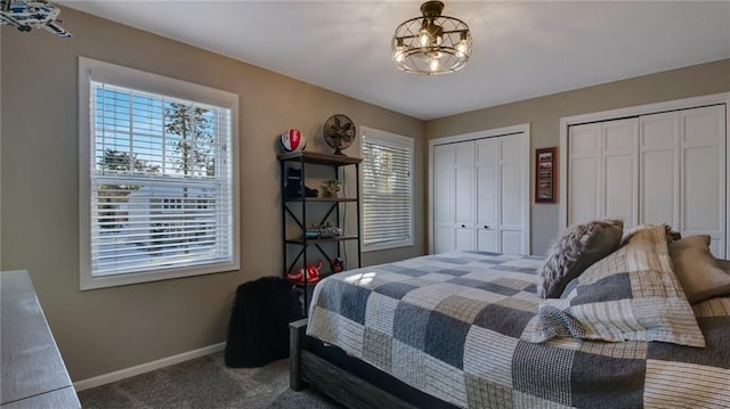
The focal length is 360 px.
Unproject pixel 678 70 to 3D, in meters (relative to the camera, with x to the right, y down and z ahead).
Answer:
(2.84, -1.22, 3.26)

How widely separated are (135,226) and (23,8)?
5.60 feet

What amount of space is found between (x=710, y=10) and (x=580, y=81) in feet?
4.30

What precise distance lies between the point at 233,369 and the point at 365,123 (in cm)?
293

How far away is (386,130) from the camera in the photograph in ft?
15.1

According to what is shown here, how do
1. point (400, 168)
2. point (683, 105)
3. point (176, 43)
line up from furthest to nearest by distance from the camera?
point (400, 168) > point (683, 105) > point (176, 43)

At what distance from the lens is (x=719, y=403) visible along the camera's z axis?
3.18ft

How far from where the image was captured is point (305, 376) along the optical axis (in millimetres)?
2262

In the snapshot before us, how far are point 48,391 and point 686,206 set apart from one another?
4388mm

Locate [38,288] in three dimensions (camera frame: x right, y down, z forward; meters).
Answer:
(-2.00, 0.52, 2.21)

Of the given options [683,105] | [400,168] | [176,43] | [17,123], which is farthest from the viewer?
[400,168]

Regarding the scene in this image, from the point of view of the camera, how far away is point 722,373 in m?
1.00

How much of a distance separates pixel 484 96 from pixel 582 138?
112cm

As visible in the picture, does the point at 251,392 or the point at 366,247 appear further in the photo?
the point at 366,247

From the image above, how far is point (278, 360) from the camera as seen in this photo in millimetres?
2811

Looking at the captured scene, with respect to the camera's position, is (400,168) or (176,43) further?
(400,168)

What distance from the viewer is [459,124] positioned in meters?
4.81

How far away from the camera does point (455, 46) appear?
2209mm

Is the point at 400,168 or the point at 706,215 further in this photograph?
the point at 400,168

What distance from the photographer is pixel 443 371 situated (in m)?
1.52

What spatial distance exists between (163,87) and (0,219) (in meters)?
1.29

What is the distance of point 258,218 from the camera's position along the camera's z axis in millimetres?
3268

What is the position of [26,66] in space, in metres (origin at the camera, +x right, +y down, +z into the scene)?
(-2.04, -0.83, 2.17)
